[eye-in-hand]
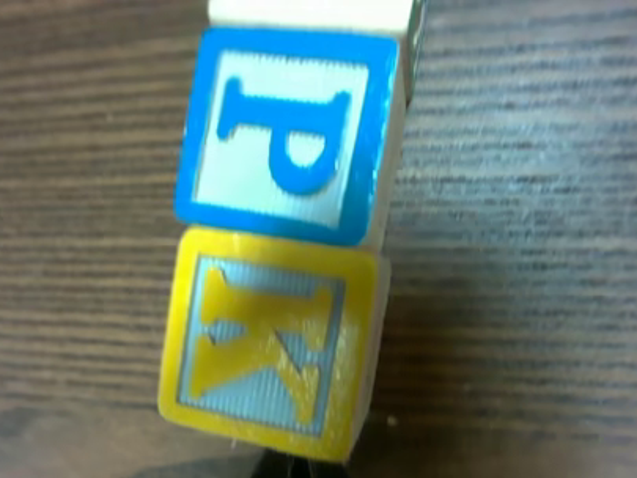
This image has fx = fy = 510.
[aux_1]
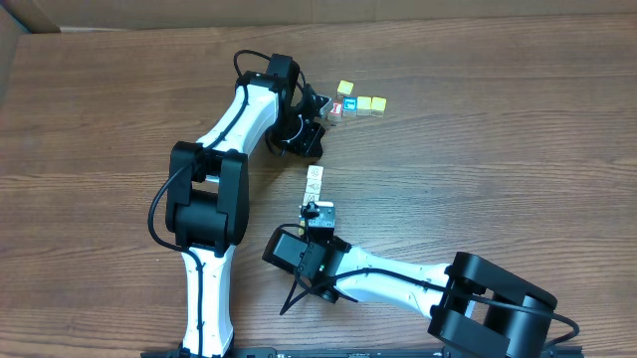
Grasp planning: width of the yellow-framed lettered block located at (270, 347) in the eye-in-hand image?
0.03 metres
